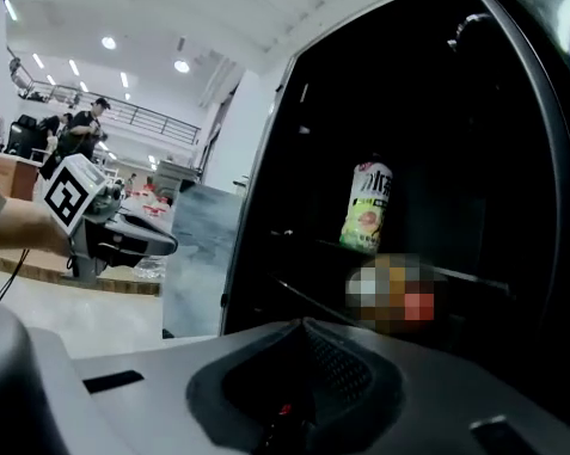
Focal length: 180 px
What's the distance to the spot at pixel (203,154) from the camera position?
539.8 centimeters
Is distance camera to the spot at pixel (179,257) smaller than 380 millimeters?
No
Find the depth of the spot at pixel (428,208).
29.4 centimeters
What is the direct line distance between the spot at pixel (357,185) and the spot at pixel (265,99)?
181.5 centimeters
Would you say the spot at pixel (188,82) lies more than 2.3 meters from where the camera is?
Yes
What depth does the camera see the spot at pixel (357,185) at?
33.8 centimeters
